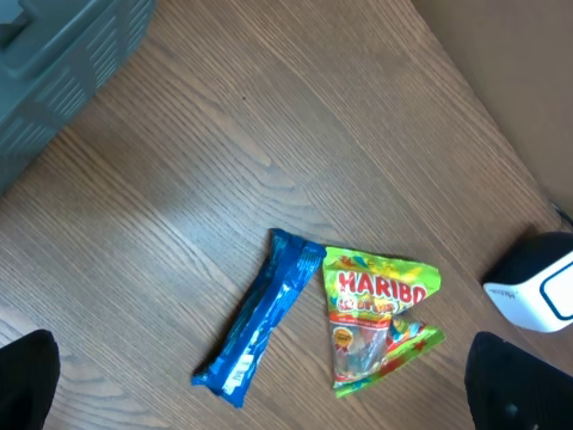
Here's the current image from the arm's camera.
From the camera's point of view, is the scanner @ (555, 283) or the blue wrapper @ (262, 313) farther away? The scanner.
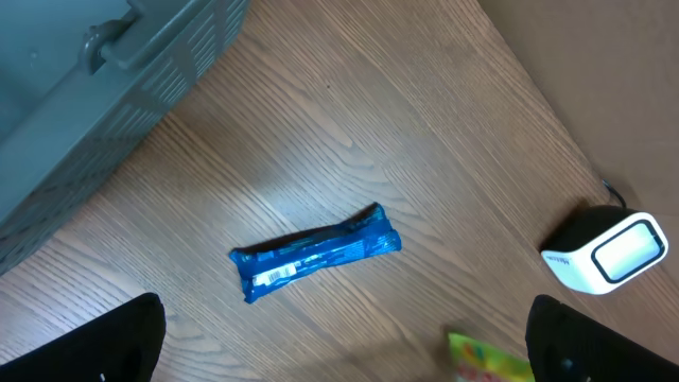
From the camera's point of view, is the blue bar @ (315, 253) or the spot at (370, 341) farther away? The spot at (370, 341).
